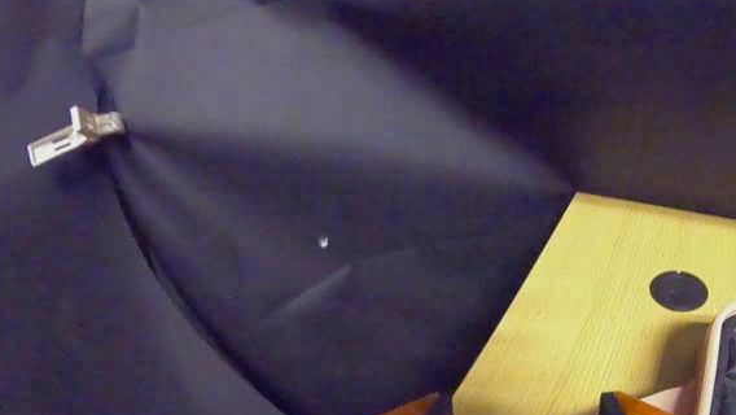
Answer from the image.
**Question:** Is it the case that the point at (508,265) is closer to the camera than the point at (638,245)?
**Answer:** no

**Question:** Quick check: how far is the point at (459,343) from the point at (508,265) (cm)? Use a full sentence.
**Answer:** The estimated distance from the point at (508,265) to the point at (459,343) is 12.6cm.

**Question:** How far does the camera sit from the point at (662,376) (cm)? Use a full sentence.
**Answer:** The point at (662,376) has a depth from the camera of 22.4cm.

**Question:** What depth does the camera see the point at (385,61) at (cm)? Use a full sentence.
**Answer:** Along the camera's viewing axis, the point at (385,61) is 38.6cm out.

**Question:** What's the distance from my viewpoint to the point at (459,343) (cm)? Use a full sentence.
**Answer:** The point at (459,343) has a depth from the camera of 44.5cm.

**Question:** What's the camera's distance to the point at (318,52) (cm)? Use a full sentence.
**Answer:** In this image, the depth of the point at (318,52) is roughly 38.7cm.

